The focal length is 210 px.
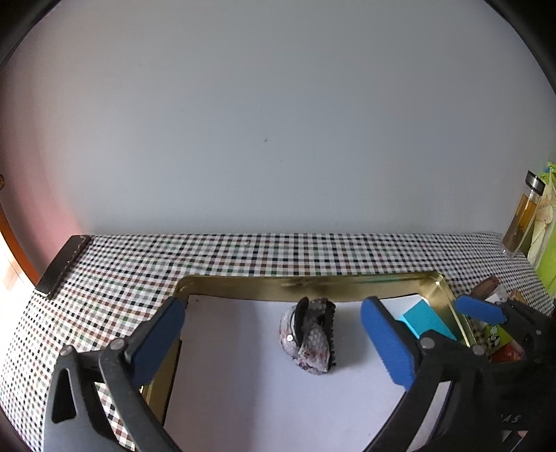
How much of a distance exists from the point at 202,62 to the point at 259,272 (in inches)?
10.74

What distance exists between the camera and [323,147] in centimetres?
25.0

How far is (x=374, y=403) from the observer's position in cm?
12.2

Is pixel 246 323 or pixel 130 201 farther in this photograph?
pixel 130 201

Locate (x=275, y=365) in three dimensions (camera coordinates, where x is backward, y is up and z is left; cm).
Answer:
(-15.9, -11.1, -0.3)

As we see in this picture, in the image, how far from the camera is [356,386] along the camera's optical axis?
0.453 ft

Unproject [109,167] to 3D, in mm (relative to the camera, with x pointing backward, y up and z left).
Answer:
(-252, 109, 260)

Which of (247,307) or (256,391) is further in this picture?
(247,307)

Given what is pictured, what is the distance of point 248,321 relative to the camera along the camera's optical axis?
0.19 metres

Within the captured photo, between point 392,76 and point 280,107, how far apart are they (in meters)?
0.16

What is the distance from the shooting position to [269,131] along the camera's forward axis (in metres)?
0.24

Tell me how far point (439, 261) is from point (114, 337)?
0.46m

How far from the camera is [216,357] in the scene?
0.16m

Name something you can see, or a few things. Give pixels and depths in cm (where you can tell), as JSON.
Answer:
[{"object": "dark bar", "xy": [64, 265]}, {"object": "glass bottle", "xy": [522, 218]}, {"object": "gold-rimmed tray", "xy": [312, 286], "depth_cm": 19.0}, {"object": "turquoise toy brick", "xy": [426, 318], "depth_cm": 15.0}]

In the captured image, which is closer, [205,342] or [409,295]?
[205,342]

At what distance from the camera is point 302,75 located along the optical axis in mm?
196

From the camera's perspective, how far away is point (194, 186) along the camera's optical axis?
0.28 meters

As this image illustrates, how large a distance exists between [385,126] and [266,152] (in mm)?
166
